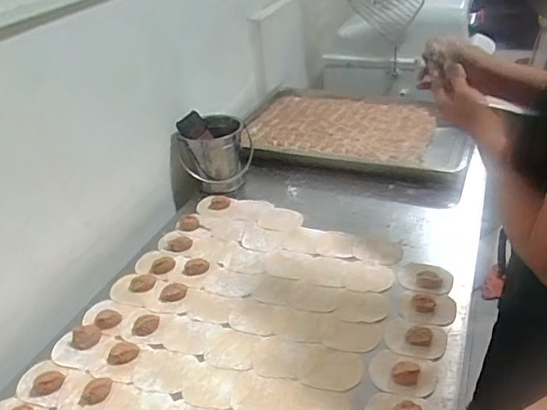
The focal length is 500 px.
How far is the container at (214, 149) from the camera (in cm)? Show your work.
Endpoints: (176, 151), (254, 151)
Real span ≈ 17.3 cm
Span in the image = 254 - 176 = 78 px
Depth = focal length * real span / span in the image = 500 * 17.3 / 78 = 110.9 cm
